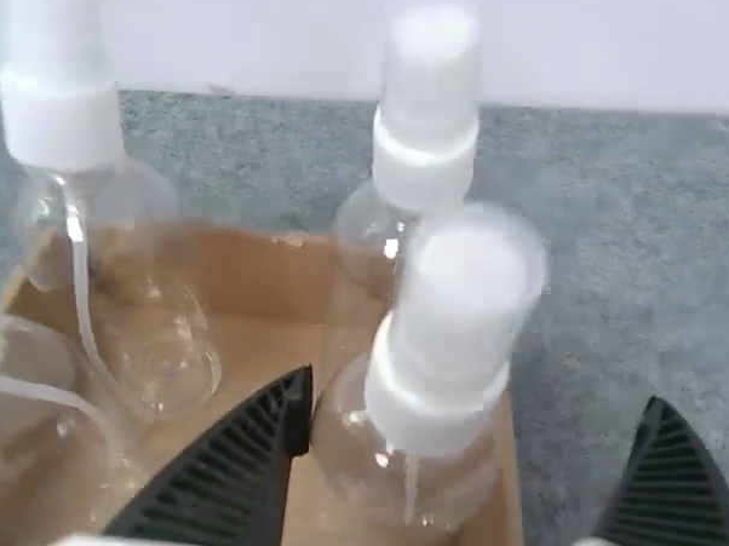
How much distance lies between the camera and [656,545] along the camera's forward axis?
7.6 centimetres

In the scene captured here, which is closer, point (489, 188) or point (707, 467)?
point (707, 467)

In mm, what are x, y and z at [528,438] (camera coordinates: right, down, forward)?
(63, 64, 209)

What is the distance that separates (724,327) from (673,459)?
0.609ft

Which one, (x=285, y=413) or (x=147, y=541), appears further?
(x=285, y=413)

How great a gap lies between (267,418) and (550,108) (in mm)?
290

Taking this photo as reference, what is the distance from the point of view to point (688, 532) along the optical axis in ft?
0.256

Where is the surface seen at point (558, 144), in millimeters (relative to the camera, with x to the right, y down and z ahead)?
(111, -74, 311)

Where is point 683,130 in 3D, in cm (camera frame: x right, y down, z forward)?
(19.1, -8.6, 32.5)

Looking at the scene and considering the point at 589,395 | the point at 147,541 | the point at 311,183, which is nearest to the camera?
the point at 147,541

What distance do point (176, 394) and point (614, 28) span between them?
0.993 ft

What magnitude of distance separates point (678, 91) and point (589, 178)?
10.4 cm

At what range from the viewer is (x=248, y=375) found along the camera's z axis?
0.749 feet

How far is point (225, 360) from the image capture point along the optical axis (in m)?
0.232

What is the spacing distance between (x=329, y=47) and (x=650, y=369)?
0.233 m

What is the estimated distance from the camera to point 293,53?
0.311m

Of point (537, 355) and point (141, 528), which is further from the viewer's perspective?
point (537, 355)

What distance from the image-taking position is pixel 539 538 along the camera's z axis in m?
0.188

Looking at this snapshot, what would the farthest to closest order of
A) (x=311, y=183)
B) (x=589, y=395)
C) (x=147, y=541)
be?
1. (x=311, y=183)
2. (x=589, y=395)
3. (x=147, y=541)

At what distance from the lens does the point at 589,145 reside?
12.28 inches

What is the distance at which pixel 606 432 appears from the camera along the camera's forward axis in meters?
0.210

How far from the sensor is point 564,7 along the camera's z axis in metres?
0.302

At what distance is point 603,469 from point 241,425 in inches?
6.19
